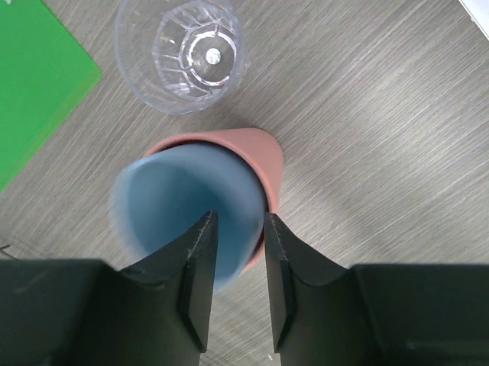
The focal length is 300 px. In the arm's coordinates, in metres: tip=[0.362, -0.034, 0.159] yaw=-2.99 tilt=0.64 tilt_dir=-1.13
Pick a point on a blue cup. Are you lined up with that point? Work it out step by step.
Blue cup: pixel (169, 207)
Spot straight below the gripper: (273, 162)
Gap right in the image ≈ -0.041 m
Gap up in the image ≈ 0.000 m
Image right, in the arm's axes = (cos(yaw), sin(yaw)) = (cos(-2.99), sin(-2.99)) = (-0.989, -0.151)
Image up, in the arm's axes = (-sin(yaw), cos(yaw)) = (0.151, -0.989)
Move = gap right * image right + gap up * image up = -0.041 * (-0.989, -0.151) + 0.000 * (0.151, -0.989) = (0.041, 0.006) m
New position = tip + move = (0.362, -0.034) + (0.041, 0.006) = (0.403, -0.028) m
Distance to move = sqrt(0.041^2 + 0.006^2) = 0.041 m
Lined up (within 0.02 m)? 0.041 >= 0.02, so no
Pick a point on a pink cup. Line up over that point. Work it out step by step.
Pink cup: pixel (256, 156)
Spot straight below the gripper: (273, 162)
Gap right in the image ≈ 0.004 m
Gap up in the image ≈ 0.028 m
Image right, in the arm's axes = (cos(yaw), sin(yaw)) = (cos(-2.99), sin(-2.99)) = (-0.989, -0.151)
Image up, in the arm's axes = (-sin(yaw), cos(yaw)) = (0.151, -0.989)
Move = gap right * image right + gap up * image up = 0.004 * (-0.989, -0.151) + 0.028 * (0.151, -0.989) = (0.000, -0.028) m
New position = tip + move = (0.362, -0.034) + (0.000, -0.028) = (0.362, -0.062) m
Distance to move = sqrt(0.000^2 + (-0.028)^2) = 0.028 m
Already lined up (within 0.02 m)? 0.028 >= 0.02, so no
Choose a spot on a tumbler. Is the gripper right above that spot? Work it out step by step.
Tumbler: pixel (182, 56)
Spot straight below the gripper: (273, 162)
Gap right in the image ≈ -0.084 m
Gap up in the image ≈ 0.096 m
Image right, in the arm's axes = (cos(yaw), sin(yaw)) = (cos(-2.99), sin(-2.99)) = (-0.989, -0.151)
Image up, in the arm's axes = (-sin(yaw), cos(yaw)) = (0.151, -0.989)
Move = gap right * image right + gap up * image up = -0.084 * (-0.989, -0.151) + 0.096 * (0.151, -0.989) = (0.098, -0.082) m
New position = tip + move = (0.362, -0.034) + (0.098, -0.082) = (0.460, -0.116) m
Distance to move = sqrt(0.098^2 + (-0.082)^2) = 0.128 m
Lined up (within 0.02 m)? 0.128 >= 0.02, so no
